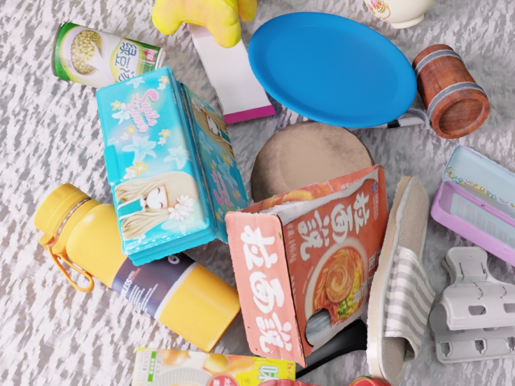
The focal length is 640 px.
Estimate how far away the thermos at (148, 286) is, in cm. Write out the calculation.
Edge pixels: (37, 207), (225, 332)
Actual size across the view ≈ 24.3 cm
Size in the image = √((225 - 37)² + (332 - 207)²) = 226 px
Depth = focal length · actual size / size in the image = 640 · 24.3 / 226 = 68.8 cm
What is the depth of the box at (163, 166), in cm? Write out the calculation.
Edge pixels: (141, 74), (190, 249)
Actual size across the view ≈ 19.9 cm
Size in the image = √((190 - 141)² + (249 - 74)²) = 182 px
Depth = focal length · actual size / size in the image = 640 · 19.9 / 182 = 70.0 cm
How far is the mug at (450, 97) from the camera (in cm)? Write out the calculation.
Edge pixels: (426, 47), (469, 133)
Actual size across the view ≈ 13.1 cm
Size in the image = √((469 - 426)² + (133 - 47)²) = 96 px
Depth = focal length · actual size / size in the image = 640 · 13.1 / 96 = 87.3 cm
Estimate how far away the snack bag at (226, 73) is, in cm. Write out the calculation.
Edge pixels: (204, 27), (242, 121)
Actual size across the view ≈ 13.4 cm
Size in the image = √((242 - 204)² + (121 - 27)²) = 101 px
Depth = focal length · actual size / size in the image = 640 · 13.4 / 101 = 84.9 cm
